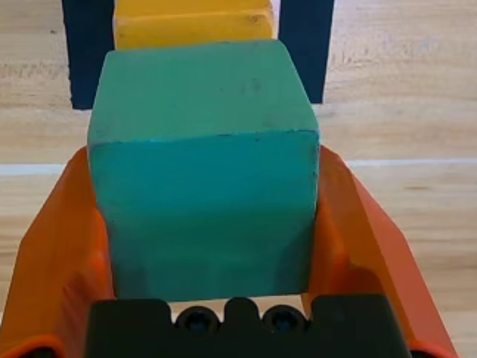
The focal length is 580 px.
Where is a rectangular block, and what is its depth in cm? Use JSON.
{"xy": [204, 130], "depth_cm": 10.6}
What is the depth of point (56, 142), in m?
0.250
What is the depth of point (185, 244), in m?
0.116
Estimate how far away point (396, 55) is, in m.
0.225
